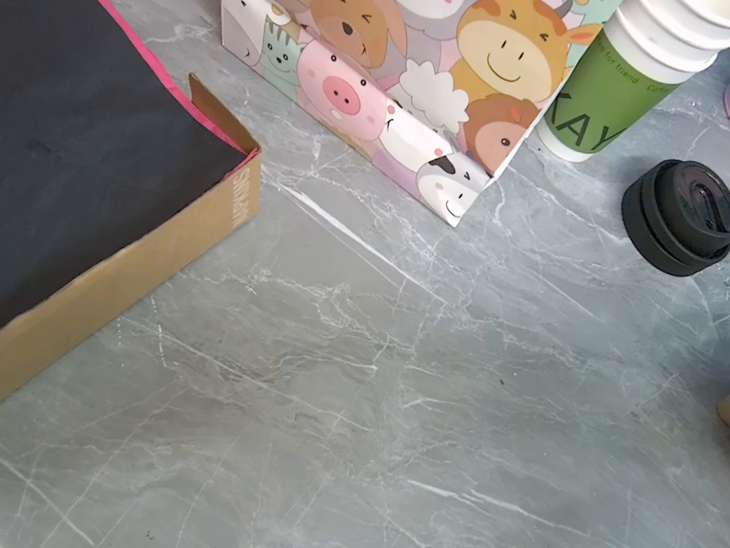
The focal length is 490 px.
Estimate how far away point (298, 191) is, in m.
0.332
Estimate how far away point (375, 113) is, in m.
0.319
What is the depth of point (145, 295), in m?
0.278
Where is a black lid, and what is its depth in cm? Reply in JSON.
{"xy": [679, 204], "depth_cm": 37.9}
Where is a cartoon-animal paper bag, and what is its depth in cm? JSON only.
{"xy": [417, 14], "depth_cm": 24.8}
